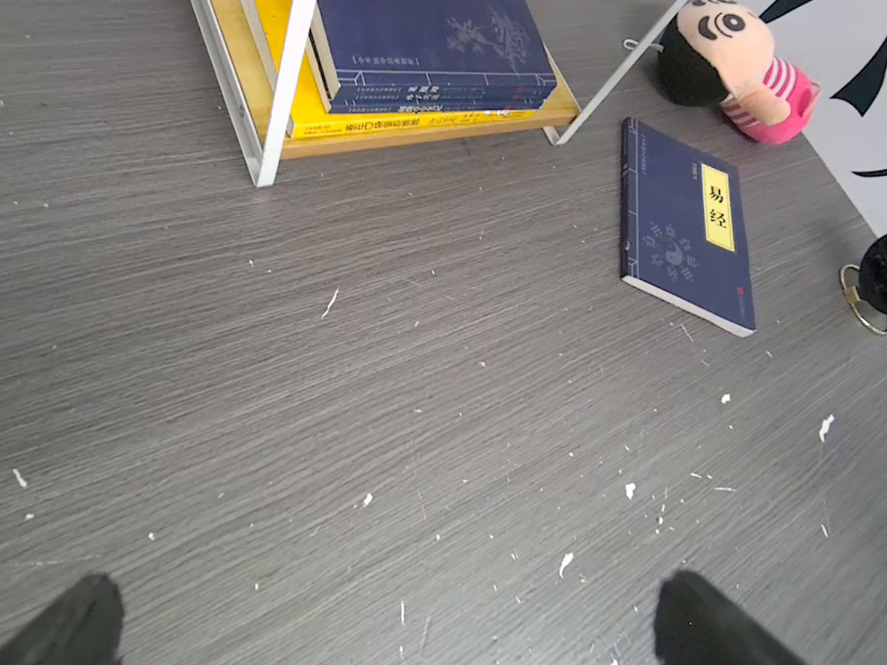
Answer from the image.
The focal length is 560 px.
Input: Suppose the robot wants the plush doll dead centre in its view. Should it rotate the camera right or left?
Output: right
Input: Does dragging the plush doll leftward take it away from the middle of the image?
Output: no
